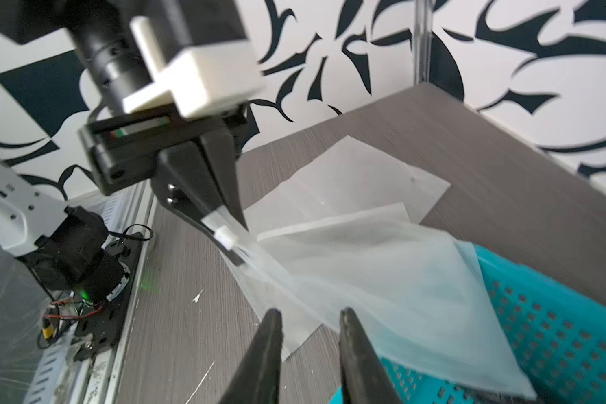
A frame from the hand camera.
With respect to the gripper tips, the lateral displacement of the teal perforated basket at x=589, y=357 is 8.3 inches right.
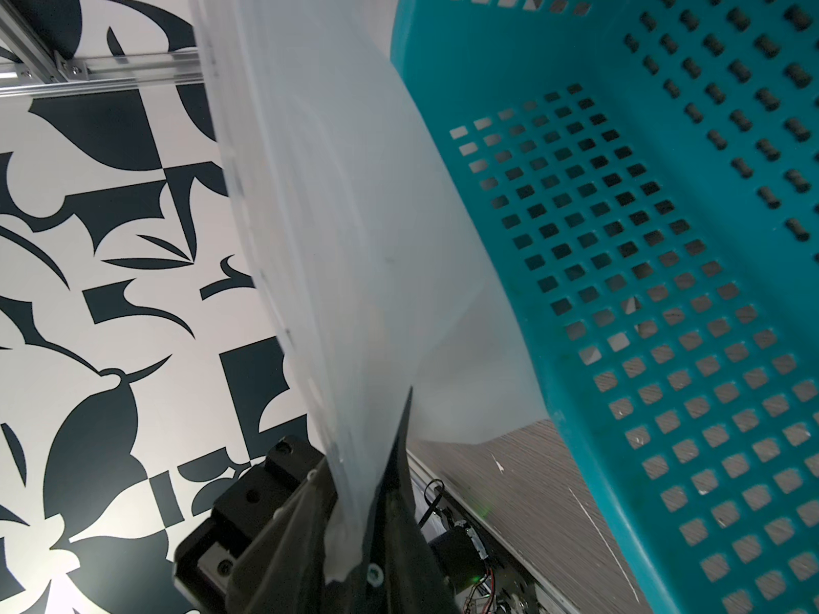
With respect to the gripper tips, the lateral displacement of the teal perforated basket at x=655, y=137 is 5.5 inches right.
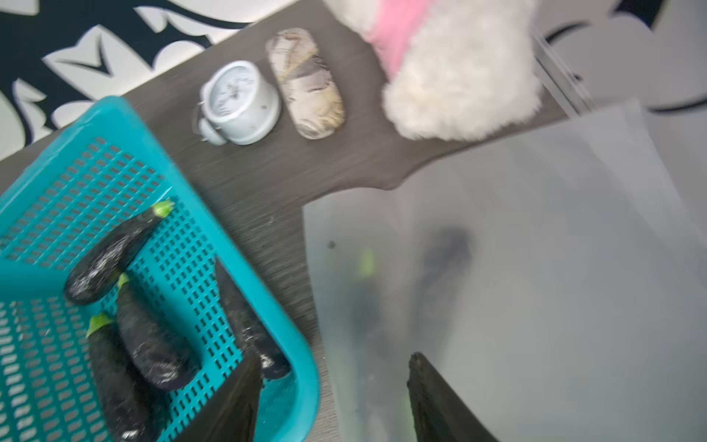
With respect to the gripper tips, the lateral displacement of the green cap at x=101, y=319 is 11.5 inches left.
